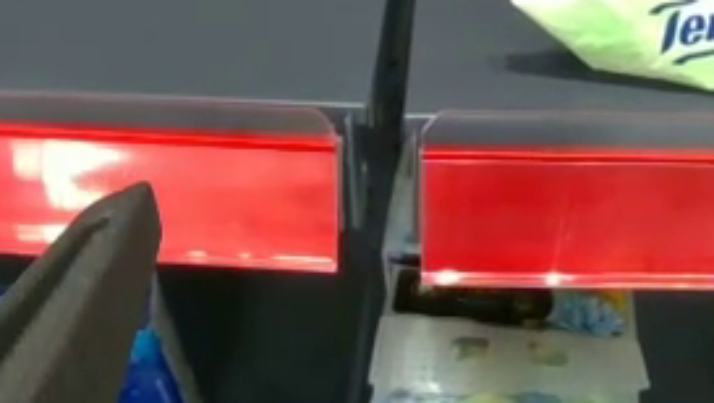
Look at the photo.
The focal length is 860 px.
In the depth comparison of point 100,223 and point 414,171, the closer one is point 100,223.
